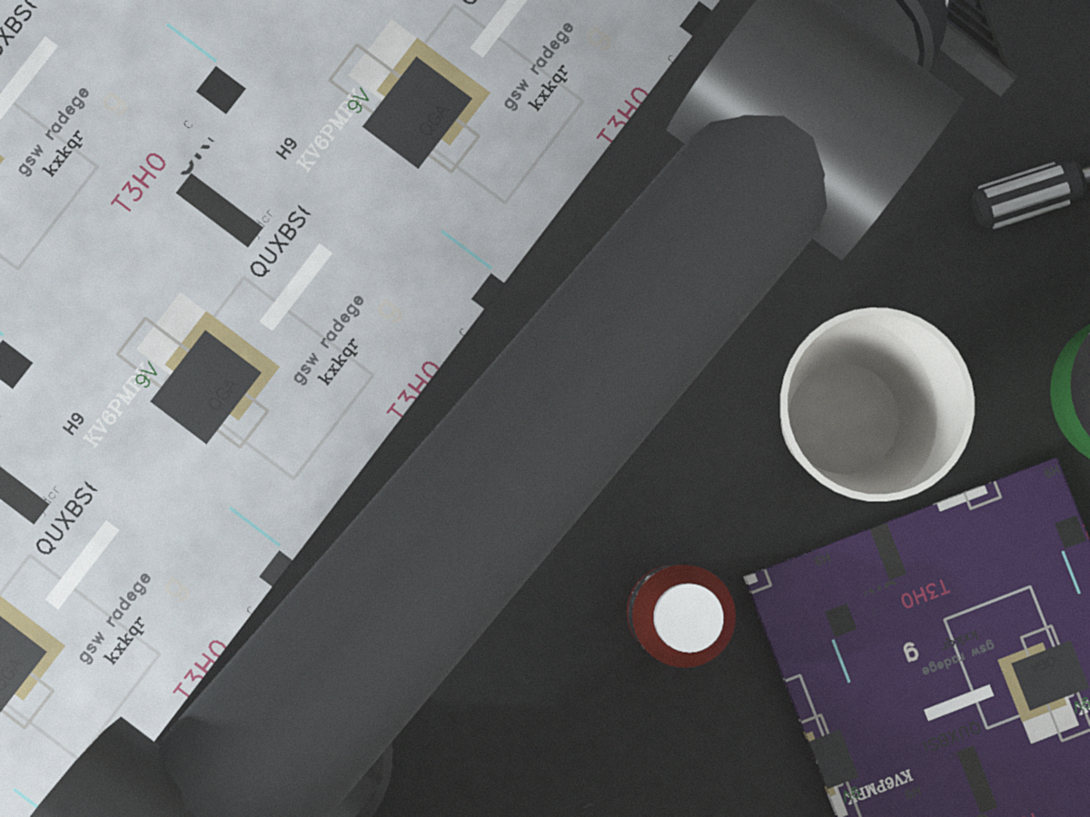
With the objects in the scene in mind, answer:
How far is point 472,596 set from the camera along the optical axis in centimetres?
68.7

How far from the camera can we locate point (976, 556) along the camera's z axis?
3.503 feet

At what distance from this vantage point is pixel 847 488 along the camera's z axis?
97.5cm

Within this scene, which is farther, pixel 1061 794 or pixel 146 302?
pixel 146 302

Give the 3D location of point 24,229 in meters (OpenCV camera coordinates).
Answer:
(-0.408, -0.141, 1.736)

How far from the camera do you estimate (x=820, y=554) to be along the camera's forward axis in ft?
3.50

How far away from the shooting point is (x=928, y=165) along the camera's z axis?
1092 millimetres

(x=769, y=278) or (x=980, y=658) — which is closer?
(x=769, y=278)

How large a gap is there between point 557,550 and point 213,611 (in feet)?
2.29

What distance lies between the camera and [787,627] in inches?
41.91

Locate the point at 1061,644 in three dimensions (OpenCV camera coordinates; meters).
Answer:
(0.248, 0.114, 1.065)

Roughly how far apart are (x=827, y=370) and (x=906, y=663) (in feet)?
0.48

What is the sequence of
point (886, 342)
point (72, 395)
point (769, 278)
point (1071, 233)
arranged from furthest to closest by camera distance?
point (72, 395), point (1071, 233), point (886, 342), point (769, 278)

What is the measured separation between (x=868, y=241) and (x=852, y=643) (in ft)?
0.65

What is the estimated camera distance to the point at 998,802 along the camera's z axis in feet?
3.48

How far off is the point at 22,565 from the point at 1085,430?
952 mm

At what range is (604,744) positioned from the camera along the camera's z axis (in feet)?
3.52
